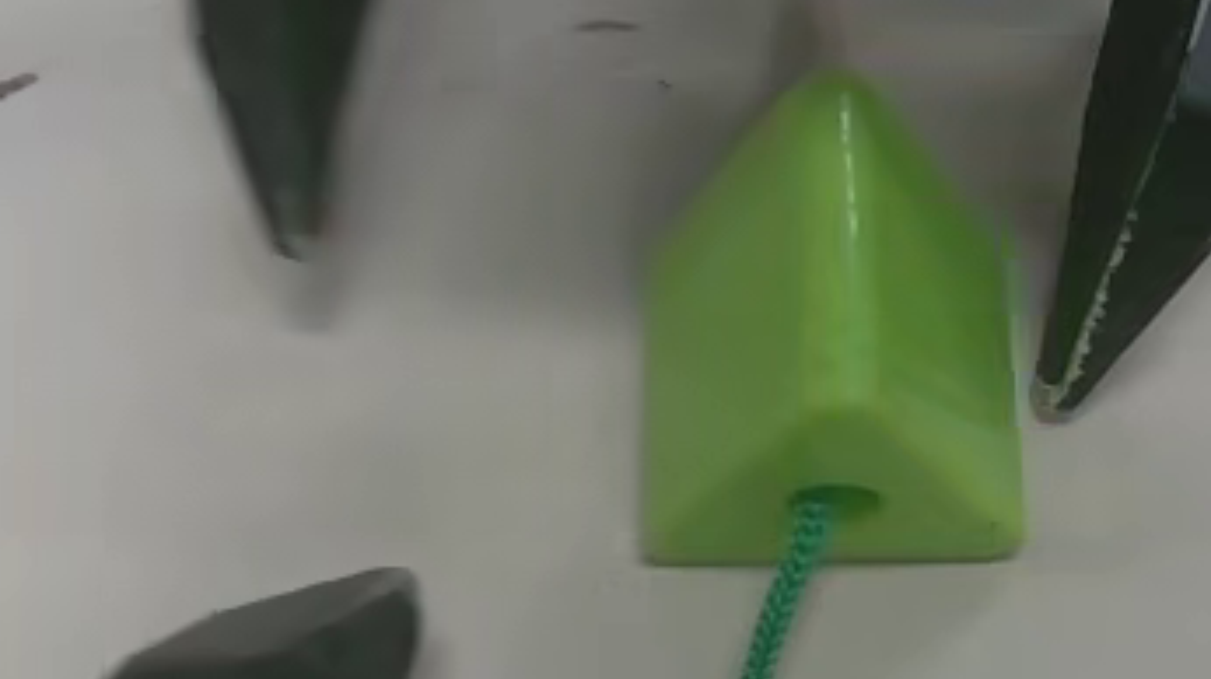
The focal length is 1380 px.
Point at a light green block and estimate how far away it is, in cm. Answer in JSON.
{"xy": [827, 327], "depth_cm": 9.9}
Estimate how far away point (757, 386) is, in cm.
10.3
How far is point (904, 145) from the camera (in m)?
0.113
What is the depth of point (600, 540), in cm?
12.0
